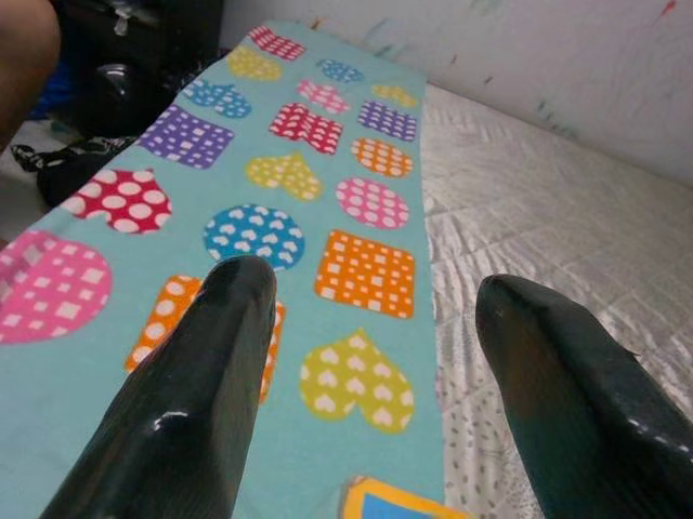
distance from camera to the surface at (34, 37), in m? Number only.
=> 0.610
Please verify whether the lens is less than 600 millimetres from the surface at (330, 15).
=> No.
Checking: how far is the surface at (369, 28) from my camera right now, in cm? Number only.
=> 124.3
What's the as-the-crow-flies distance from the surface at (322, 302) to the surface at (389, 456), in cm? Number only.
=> 19.4
